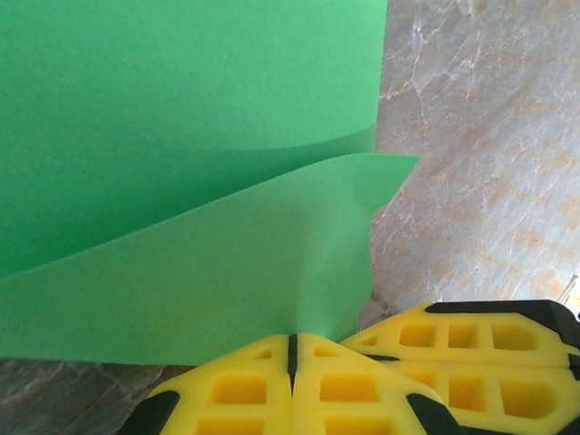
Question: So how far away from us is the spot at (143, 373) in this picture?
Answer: 6.7 cm

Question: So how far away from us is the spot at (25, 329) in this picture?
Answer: 4.8 cm

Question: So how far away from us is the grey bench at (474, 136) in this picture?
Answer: 12.8 cm

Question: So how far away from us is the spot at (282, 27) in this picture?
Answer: 6.0 cm

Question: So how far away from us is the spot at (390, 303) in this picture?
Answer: 13.2 cm

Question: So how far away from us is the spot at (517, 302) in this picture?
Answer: 10.8 cm

